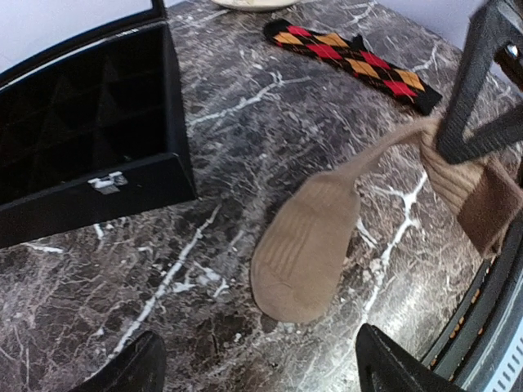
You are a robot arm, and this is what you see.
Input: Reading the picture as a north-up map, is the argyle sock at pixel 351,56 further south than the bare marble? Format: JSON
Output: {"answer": "no"}
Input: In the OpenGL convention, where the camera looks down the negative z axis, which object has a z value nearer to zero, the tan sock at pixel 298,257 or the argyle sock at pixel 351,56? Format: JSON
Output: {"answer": "the tan sock"}
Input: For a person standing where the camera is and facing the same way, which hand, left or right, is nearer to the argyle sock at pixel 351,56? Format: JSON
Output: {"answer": "right"}
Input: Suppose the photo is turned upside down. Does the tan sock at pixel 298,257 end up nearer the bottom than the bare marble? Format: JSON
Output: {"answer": "no"}
